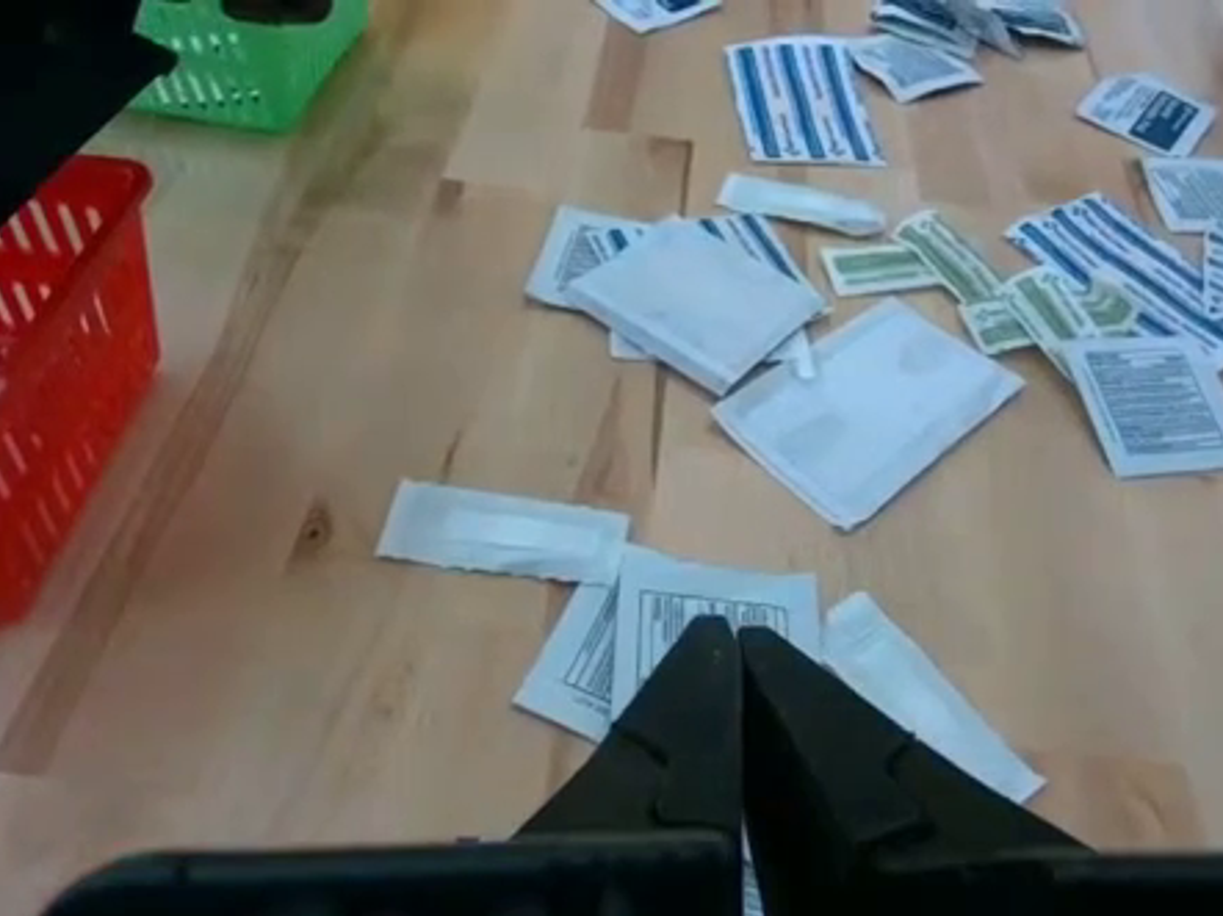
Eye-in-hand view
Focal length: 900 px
Input: With the origin at the plain narrow oblong packet at pixel <455, 527> and x increasing to the left in the image, is the white paper packet at pixel <751, 195>'s x coordinate positive or negative?
A: negative
B: positive
Output: A: negative
Input: If a flashlight at the white paper packet at pixel <751, 195> were aimed straight at the plain narrow oblong packet at pixel <455, 527>, which way across the photo would its beam point, left or right?
A: left
B: right
Output: A: left
